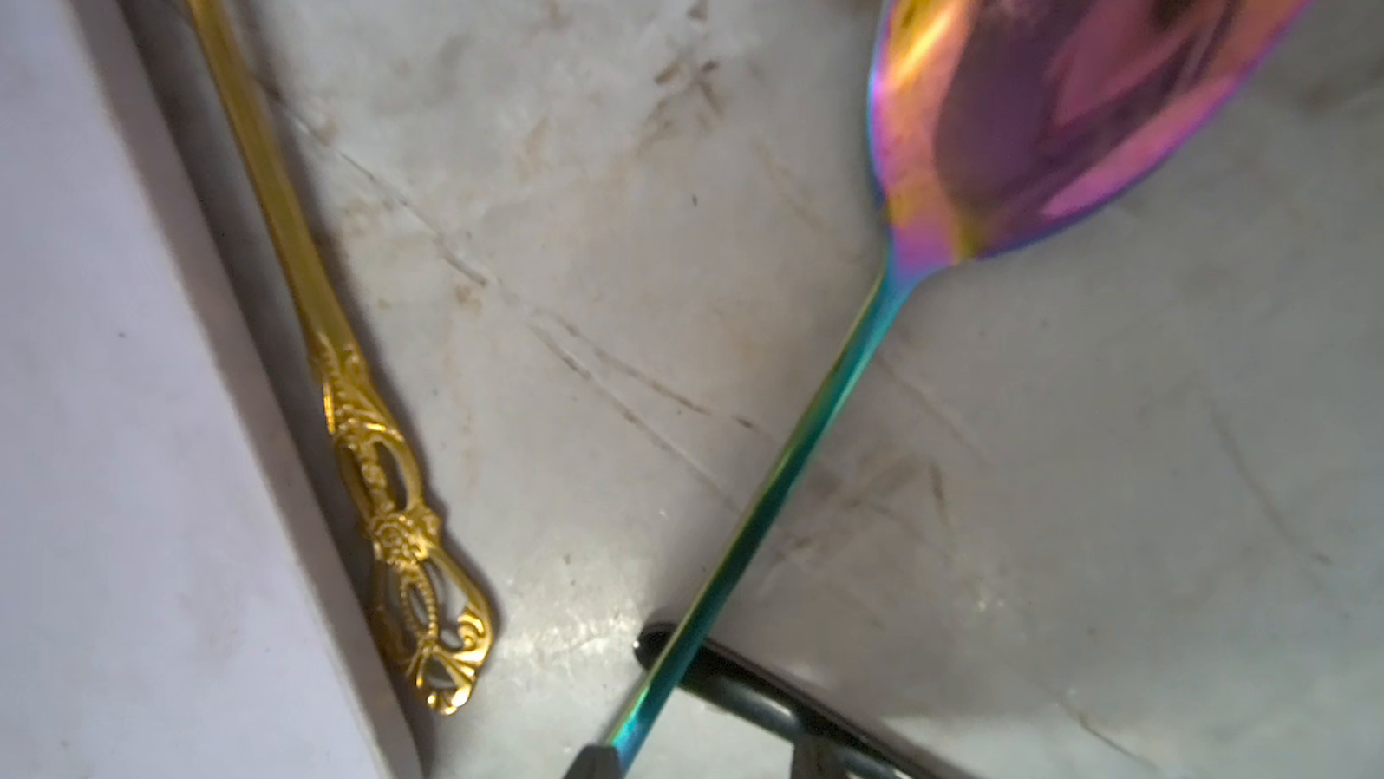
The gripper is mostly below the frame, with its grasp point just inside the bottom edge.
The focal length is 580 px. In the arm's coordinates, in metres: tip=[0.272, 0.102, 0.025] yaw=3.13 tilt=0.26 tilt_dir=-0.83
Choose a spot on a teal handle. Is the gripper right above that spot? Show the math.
Teal handle: at (664, 674)
Where the gripper would land: (724, 715)
Error right in the picture ≈ -0.010 m
Error up in the picture ≈ 0.010 m
Picture right, in the arm's axes = (cos(yaw), sin(yaw)) = (cos(3.13), sin(3.13)) = (-1.000, 0.012)
Picture up, in the arm's axes = (-sin(yaw), cos(yaw)) = (-0.012, -1.000)
Move = error right × picture right + error up × picture up = -0.010 × (-1.000, 0.012) + 0.010 × (-0.012, -1.000) = (0.010, -0.010) m
Goal = tip + move = (0.272, 0.102) + (0.010, -0.010) = (0.282, 0.092) m
Distance to move = √(0.010² + (-0.010)²) = 0.014 m
Lined up (within 0.02 m)? 0.014 < 0.02, so yes
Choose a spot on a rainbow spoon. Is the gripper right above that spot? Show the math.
Rainbow spoon: at (1063, 42)
Where the gripper would land: (724, 715)
Error right in the picture ≈ 0.035 m
Error up in the picture ≈ 0.095 m
Picture right, in the arm's axes = (cos(yaw), sin(yaw)) = (cos(3.13), sin(3.13)) = (-1.000, 0.012)
Picture up, in the arm's axes = (-sin(yaw), cos(yaw)) = (-0.012, -1.000)
Move = error right × picture right + error up × picture up = 0.035 × (-1.000, 0.012) + 0.095 × (-0.012, -1.000) = (-0.036, -0.095) m
Goal = tip + move = (0.272, 0.102) + (-0.036, -0.095) = (0.236, 0.007) m
Distance to move = √((-0.036)² + (-0.095)²) = 0.102 m
Lined up (within 0.02 m)? 0.102 ≥ 0.02, so no
